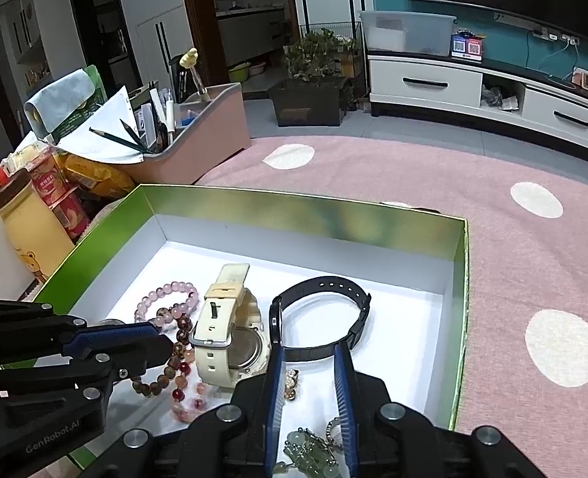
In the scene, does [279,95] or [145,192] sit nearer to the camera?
[145,192]

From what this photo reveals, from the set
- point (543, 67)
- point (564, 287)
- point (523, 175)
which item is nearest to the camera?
point (564, 287)

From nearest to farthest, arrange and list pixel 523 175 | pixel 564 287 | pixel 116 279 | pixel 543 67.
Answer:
pixel 564 287
pixel 116 279
pixel 523 175
pixel 543 67

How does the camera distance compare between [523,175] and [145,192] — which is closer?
[145,192]

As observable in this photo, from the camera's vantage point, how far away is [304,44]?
164.0 cm

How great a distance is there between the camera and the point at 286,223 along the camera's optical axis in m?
0.23

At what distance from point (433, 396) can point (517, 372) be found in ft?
0.26

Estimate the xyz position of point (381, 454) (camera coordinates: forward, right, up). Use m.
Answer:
(0.058, 0.020, -0.049)

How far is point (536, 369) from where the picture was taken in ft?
0.51

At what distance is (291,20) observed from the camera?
5.728 ft

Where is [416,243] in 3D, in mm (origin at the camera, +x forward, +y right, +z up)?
(199, 81, -2)

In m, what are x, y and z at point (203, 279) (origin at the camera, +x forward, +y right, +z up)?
(0.269, -0.080, -0.034)

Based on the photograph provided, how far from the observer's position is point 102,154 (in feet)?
1.15

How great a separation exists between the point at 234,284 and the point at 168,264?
136 mm

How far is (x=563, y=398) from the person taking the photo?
0.436ft

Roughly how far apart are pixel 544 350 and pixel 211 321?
22.8cm

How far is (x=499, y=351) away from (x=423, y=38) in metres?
1.67

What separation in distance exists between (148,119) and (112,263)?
0.24 m

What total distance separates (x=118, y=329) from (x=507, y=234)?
328 mm

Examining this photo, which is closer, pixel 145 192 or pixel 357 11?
pixel 145 192

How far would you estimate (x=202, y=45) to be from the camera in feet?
7.09

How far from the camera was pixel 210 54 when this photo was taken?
7.469 feet

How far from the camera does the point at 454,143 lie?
1.37 metres
